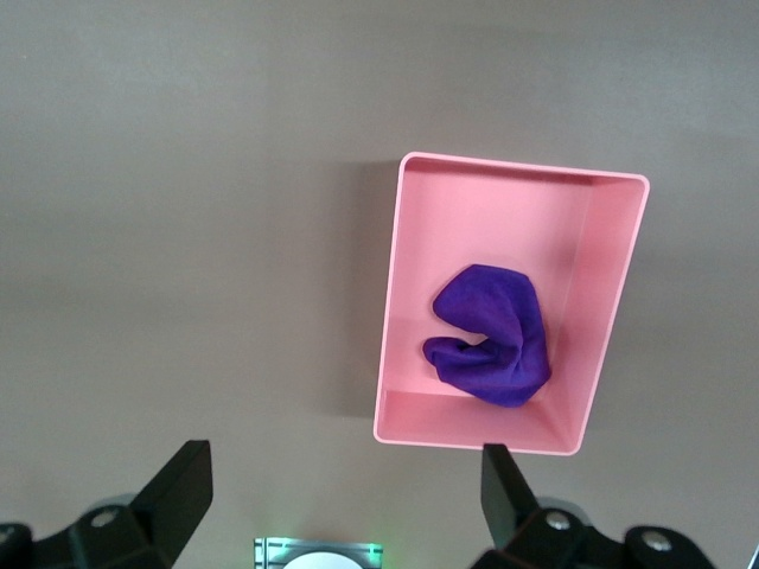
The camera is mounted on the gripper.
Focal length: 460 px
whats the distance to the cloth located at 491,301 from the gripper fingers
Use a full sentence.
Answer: The gap between the jaw tips and the cloth located at 491,301 is about 0.42 m.
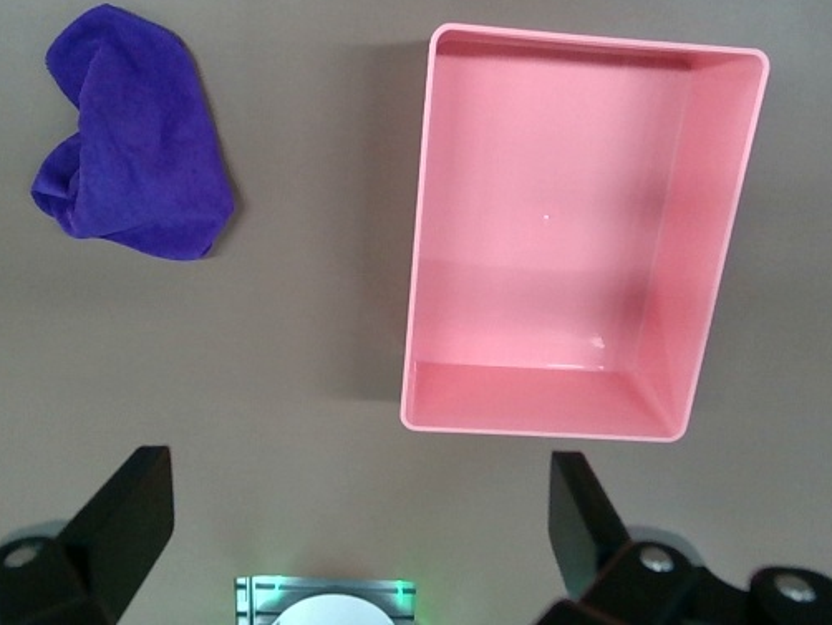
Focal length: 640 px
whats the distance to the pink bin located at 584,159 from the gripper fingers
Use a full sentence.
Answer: The gap between the jaw tips and the pink bin located at 584,159 is about 0.45 m.
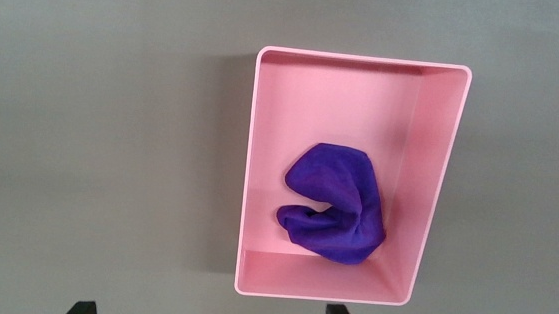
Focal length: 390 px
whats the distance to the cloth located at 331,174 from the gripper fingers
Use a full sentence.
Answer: The gap between the jaw tips and the cloth located at 331,174 is about 0.41 m.
